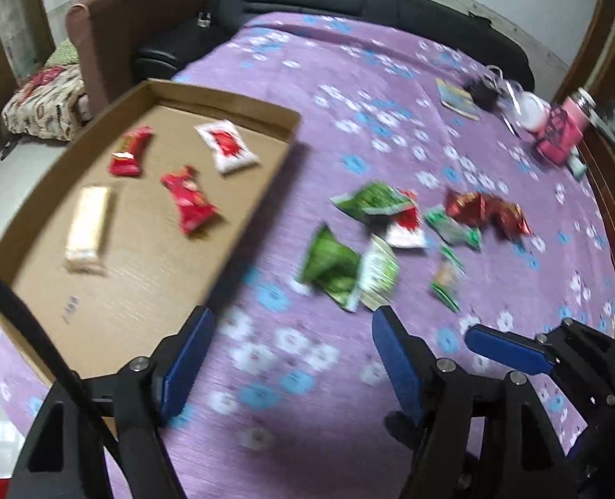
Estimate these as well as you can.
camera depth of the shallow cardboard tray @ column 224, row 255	0.163 metres
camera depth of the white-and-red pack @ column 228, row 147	0.231 metres
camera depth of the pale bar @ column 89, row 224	0.170 metres
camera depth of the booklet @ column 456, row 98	0.384 metres
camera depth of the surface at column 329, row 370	0.172 metres
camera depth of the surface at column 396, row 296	0.205 metres
